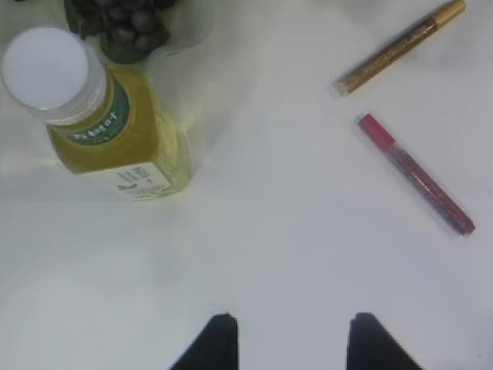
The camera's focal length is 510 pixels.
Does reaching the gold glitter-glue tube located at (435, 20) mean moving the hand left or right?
The gold glitter-glue tube located at (435, 20) lies to the gripper's right.
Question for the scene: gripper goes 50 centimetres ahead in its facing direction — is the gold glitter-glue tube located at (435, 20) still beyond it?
No
